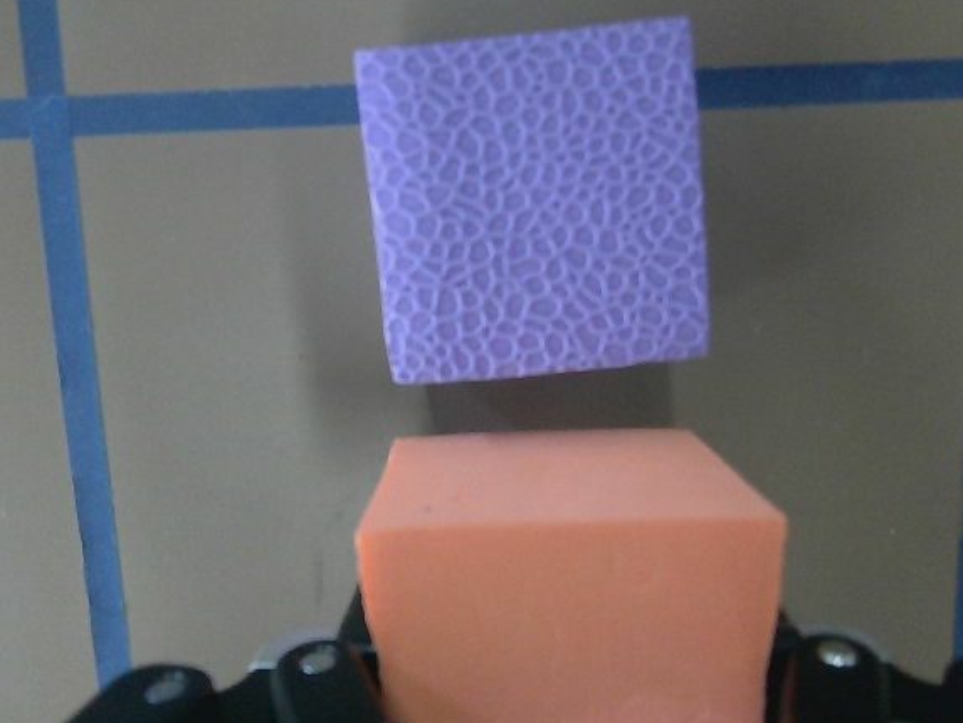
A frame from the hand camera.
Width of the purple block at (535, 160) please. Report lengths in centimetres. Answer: 5.7 cm.
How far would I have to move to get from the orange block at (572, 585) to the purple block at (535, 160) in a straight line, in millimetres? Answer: 72 mm.
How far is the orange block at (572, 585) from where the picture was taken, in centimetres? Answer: 11.9 cm.
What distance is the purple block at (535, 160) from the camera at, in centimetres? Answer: 13.6 cm.
